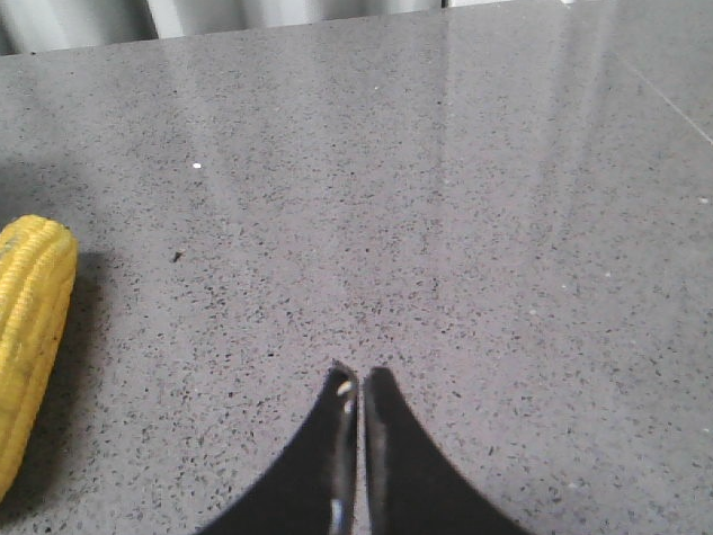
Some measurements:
Q1. Can you tell how far pixel column 330, row 386 is from the camera?
A. 179 millimetres B. 314 millimetres C. 103 millimetres
A1. C

Q2. Can you tell how far pixel column 267, row 411 is from the camera?
A. 517 millimetres B. 246 millimetres C. 117 millimetres
A2. B

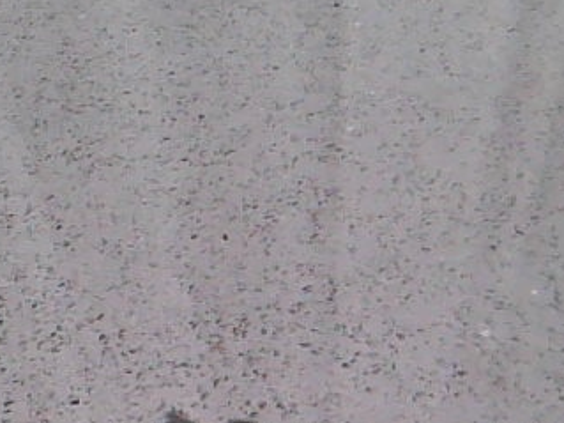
Q3. Can you tell how far pixel column 152, row 71 is from the camera?
A. 408 millimetres B. 891 millimetres
A3. A

Q4. Can you tell how far pixel column 50, row 291 is from the camera?
A. 298 millimetres B. 145 millimetres
A4. A

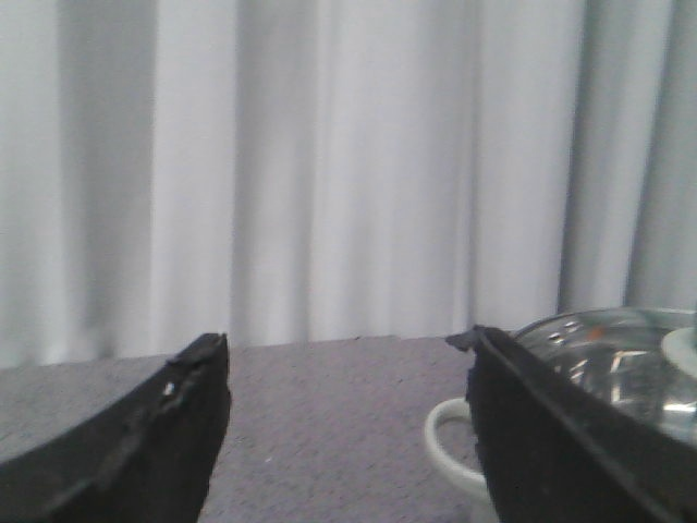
Q5. Can you tell how far pixel column 367, row 457 is from the camera?
A. 140 millimetres B. 253 millimetres C. 456 millimetres
A5. C

Q6. Can you tell how far pixel column 481, row 217 is from the camera?
A. 1354 millimetres B. 651 millimetres
A6. B

